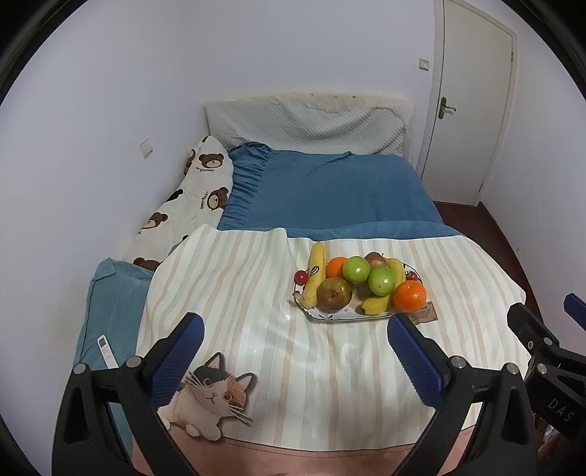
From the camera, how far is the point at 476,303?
333 millimetres

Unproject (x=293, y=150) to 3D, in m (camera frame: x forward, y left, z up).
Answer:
(1.453, -0.014, 0.661)

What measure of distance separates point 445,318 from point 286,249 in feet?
1.181

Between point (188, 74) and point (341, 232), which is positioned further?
point (188, 74)

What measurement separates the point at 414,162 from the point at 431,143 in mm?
221

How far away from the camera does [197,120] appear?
122.3 centimetres

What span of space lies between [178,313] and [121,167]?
0.729 meters

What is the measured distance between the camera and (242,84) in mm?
1201

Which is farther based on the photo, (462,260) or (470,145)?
(470,145)

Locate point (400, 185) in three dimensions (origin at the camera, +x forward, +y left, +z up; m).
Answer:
(1.145, -0.623, 0.347)

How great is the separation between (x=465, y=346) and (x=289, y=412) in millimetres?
325

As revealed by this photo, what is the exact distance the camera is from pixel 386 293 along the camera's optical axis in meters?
0.374

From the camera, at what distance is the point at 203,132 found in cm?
132.4

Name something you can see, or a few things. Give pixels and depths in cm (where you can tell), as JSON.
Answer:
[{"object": "white remote", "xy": [107, 352]}, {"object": "red apple", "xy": [375, 259], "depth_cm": 41.6}, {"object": "brown pear", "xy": [334, 293], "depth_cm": 37.6}, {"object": "white patterned plate", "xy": [330, 316], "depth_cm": 38.4}, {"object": "striped cloth", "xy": [256, 311], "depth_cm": 38.5}]

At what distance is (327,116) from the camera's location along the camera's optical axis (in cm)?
129.9

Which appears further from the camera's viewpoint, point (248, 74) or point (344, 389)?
point (248, 74)

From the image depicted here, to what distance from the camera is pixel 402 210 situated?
39.89 inches

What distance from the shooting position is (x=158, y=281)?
0.439 meters
